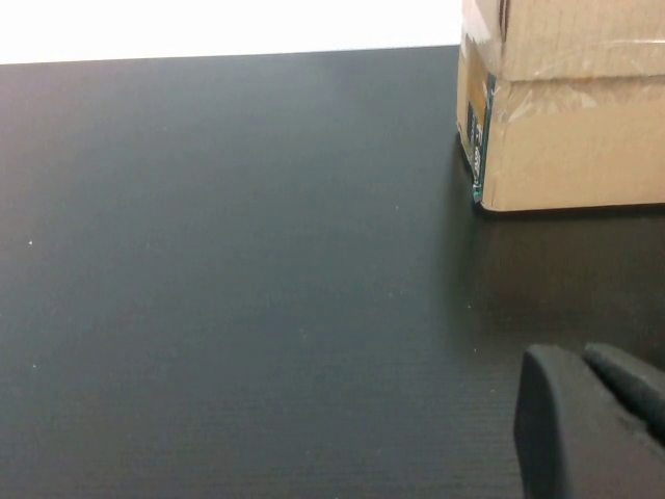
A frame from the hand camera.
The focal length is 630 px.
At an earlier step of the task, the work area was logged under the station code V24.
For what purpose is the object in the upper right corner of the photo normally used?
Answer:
Storing or shipping goods
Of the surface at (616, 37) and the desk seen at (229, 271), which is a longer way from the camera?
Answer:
the desk seen at (229, 271)
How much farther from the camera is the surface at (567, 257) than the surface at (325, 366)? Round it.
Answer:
approx. 4 cm
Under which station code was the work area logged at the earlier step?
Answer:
V24
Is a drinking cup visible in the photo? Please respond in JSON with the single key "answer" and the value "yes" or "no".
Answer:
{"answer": "no"}
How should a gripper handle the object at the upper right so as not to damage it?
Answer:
Grip gently, without crushing its sides
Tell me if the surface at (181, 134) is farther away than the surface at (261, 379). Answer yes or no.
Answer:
yes
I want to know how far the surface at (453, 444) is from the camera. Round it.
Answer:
approx. 24 cm
